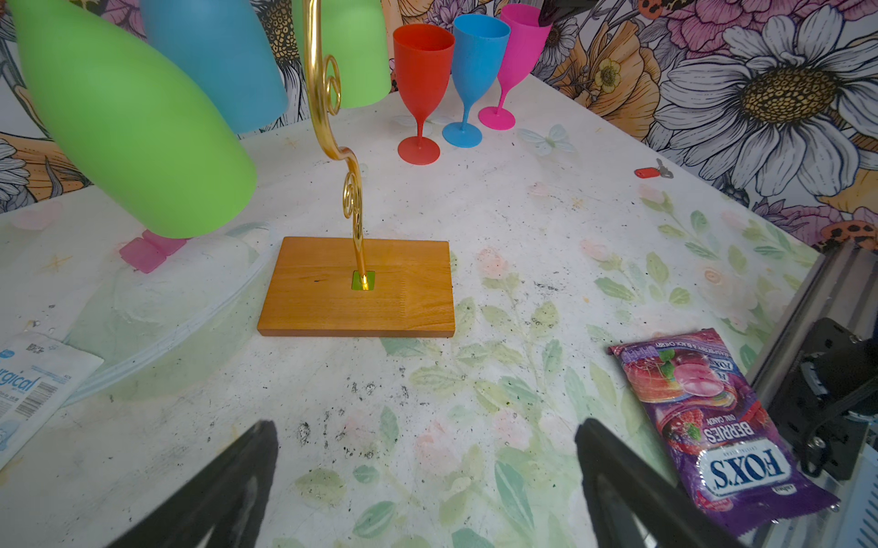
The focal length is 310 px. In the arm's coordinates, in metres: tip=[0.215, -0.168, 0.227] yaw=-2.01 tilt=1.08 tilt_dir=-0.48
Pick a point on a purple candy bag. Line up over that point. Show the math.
Purple candy bag: pixel (745, 484)
Going straight down, the gripper lands at: (410, 475)
Gap right in the image: about 0.300 m
Gap up in the image: about -0.006 m
Image right, in the arm's axes = (cos(yaw), sin(yaw)) = (cos(-2.01), sin(-2.01)) = (-0.425, -0.905)
Image up, in the arm's axes = (-sin(yaw), cos(yaw)) = (0.905, -0.425)
Move = gap right * image right + gap up * image up = 0.300 * (-0.425, -0.905) + (-0.006) * (0.905, -0.425) = (-0.133, -0.269) m
Target = tip + move = (0.215, -0.168) + (-0.133, -0.269) = (0.082, -0.437) m
Length of the move = sqrt((-0.133)^2 + (-0.269)^2) = 0.300 m
Lined up to begin with (within 0.02 m)? 0.300 >= 0.02, so no
